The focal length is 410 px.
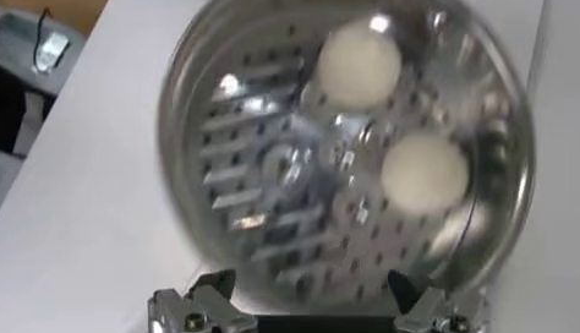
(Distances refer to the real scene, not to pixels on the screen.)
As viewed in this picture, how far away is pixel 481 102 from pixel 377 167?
105mm

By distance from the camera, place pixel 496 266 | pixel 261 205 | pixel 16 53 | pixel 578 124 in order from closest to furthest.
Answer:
pixel 496 266
pixel 261 205
pixel 578 124
pixel 16 53

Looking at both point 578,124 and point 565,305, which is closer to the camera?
point 565,305

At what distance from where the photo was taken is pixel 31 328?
1.406 ft

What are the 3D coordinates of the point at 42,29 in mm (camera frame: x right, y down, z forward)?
(-641, -352, 1066)

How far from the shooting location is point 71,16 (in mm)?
1325

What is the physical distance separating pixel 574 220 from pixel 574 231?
1.5cm

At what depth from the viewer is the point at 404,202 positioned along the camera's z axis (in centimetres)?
34.5

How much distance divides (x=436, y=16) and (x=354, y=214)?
188mm

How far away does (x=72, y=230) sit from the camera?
0.46 meters

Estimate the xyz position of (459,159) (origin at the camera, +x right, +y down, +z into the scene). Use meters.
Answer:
(0.143, -0.005, 0.340)

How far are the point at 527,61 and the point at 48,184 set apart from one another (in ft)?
2.21

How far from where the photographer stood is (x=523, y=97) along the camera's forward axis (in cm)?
32.6

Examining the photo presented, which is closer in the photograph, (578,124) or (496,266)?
(496,266)

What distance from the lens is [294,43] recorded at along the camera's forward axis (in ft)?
1.26

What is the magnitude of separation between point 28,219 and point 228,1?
34.1cm

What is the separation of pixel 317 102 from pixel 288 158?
60 mm

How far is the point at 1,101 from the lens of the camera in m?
0.89

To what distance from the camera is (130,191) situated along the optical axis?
1.573 feet

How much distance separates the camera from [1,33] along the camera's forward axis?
1062 mm

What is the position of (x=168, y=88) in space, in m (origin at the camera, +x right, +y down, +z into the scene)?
(-0.085, -0.054, 0.288)

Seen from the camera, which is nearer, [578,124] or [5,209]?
[5,209]

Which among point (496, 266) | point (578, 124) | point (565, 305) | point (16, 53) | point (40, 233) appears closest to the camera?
point (496, 266)
